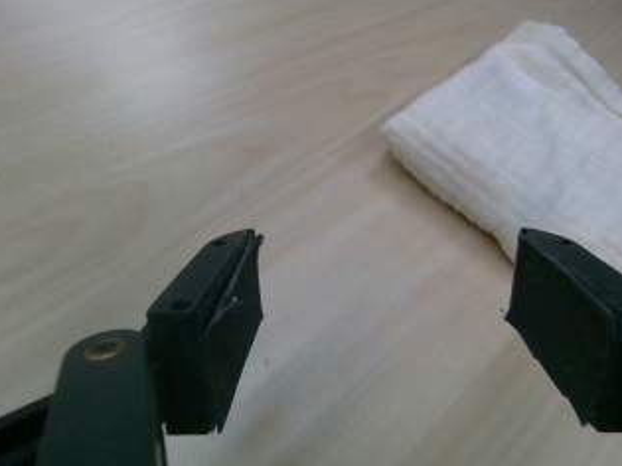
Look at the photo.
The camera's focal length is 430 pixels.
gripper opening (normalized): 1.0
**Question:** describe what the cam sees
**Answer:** Two black gripper fingers over a light wood-grain surface, with a folded white cloth at the upper right.

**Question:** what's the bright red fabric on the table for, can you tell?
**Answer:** The fabric is white, not red, and its purpose isn't clear from the photo.

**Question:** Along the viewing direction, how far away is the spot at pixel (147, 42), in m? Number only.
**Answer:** 0.240

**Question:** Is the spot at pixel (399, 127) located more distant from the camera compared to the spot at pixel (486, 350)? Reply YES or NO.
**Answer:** YES

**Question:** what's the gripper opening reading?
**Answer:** 1.0 (normalized)

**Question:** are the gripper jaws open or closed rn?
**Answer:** open

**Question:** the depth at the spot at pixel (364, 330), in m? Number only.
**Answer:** 0.162

